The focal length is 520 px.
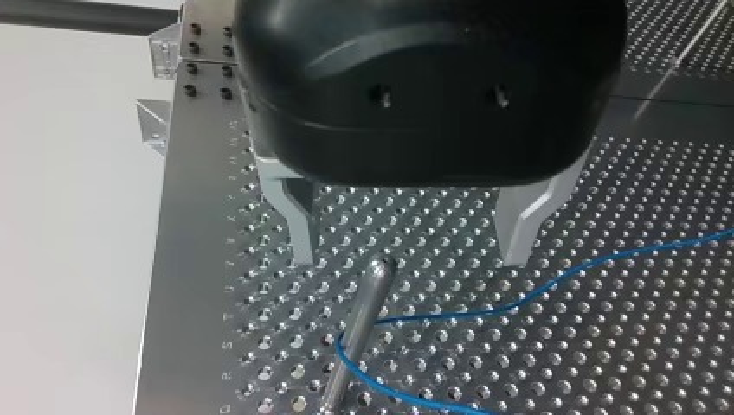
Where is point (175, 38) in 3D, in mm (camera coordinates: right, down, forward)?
(-193, -181, 515)

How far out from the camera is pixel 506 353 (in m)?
0.366

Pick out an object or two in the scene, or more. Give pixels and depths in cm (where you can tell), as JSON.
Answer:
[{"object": "blue cable", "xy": [554, 280]}, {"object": "upright metal post", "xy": [360, 319], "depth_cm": 22.6}]

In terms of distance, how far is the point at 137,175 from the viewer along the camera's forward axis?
443 mm

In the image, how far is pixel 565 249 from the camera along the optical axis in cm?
43.5

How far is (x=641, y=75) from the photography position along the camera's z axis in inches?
24.74

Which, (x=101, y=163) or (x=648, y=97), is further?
(x=648, y=97)

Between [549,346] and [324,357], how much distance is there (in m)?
0.162

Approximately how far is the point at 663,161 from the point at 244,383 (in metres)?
0.460

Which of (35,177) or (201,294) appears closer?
(201,294)

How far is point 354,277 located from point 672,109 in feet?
1.467

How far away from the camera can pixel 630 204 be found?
1.593 ft

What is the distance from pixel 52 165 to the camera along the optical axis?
1.371 ft

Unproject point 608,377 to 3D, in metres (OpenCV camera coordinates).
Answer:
(0.165, 0.108, 0.371)

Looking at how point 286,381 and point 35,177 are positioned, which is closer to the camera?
point 286,381

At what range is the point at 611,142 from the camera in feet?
1.763

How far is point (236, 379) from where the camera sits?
1.044ft

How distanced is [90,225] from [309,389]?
0.719ft
